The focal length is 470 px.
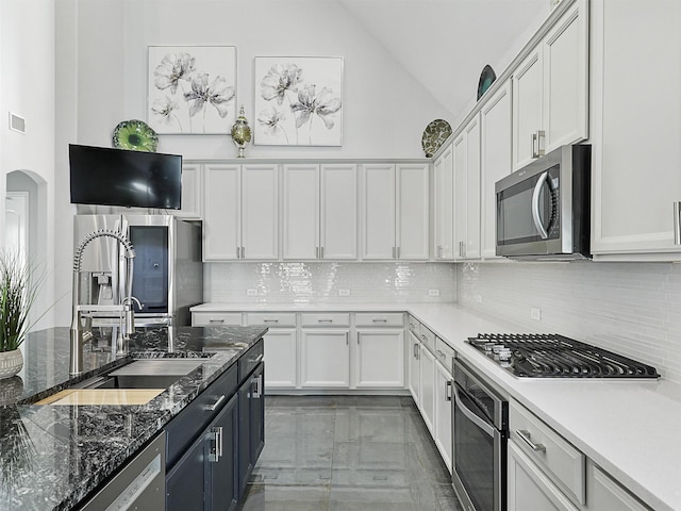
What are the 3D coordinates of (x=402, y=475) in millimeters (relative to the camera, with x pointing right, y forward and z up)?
(396, 2994, -1397)

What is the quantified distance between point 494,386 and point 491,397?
0.05 meters

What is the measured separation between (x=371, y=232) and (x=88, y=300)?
2.72 metres

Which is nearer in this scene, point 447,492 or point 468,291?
point 447,492

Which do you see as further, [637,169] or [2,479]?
[637,169]

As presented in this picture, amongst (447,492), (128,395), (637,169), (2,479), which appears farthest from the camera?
(447,492)

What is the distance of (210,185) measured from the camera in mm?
4828

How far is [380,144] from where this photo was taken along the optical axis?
204 inches

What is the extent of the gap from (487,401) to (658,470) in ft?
2.98

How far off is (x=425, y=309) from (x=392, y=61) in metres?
2.74

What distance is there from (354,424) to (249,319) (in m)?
1.43

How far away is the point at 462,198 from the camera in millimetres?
3627

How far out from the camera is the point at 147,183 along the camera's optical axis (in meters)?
4.50

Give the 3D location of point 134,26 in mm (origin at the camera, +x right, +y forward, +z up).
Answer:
(-2267, 5184, 2524)

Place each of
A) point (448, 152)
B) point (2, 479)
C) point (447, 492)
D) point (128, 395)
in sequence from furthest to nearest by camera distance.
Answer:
point (448, 152) → point (447, 492) → point (128, 395) → point (2, 479)

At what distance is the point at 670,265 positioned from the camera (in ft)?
5.78

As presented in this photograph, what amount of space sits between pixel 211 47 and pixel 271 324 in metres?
3.09

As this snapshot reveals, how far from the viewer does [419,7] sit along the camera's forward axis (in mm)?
3867

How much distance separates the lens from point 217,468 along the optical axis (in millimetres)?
2014

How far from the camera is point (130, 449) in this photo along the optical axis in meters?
1.12

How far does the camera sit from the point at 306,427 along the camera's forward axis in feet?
12.6

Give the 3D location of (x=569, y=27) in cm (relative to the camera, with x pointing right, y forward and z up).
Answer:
(91, 186, 90)

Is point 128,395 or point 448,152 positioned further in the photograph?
point 448,152
